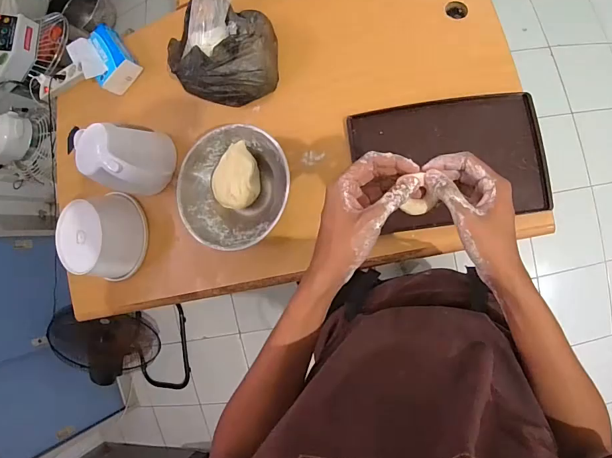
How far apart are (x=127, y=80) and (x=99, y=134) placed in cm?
26.5

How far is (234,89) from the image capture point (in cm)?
79.9

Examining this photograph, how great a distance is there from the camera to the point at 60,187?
1.03 meters

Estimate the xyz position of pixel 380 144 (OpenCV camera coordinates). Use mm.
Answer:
(142, -166, 775)

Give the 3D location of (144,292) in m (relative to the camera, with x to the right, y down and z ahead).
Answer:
(-0.397, 0.145, 0.932)

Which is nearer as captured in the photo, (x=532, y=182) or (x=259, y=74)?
(x=532, y=182)

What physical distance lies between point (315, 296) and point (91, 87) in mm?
939

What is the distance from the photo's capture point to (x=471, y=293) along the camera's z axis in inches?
18.66

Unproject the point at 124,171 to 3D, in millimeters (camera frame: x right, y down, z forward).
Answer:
(-344, -113, 714)

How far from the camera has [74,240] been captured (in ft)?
2.68

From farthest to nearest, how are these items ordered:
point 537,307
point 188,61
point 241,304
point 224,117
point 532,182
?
point 241,304 > point 224,117 > point 188,61 > point 532,182 > point 537,307

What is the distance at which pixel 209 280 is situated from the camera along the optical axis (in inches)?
34.69

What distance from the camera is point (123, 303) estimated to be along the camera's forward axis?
94.7 centimetres

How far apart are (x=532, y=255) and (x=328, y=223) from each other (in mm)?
1239

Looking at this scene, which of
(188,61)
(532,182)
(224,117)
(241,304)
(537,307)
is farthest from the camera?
(241,304)

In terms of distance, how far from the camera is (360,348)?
35.6 cm

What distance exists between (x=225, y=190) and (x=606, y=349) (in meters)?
1.49

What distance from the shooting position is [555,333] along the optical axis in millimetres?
340

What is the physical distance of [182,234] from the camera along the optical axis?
35.39 inches

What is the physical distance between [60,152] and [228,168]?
58.6 cm

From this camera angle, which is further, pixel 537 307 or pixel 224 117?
pixel 224 117

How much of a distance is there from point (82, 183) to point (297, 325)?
833 mm

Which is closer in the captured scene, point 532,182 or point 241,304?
point 532,182
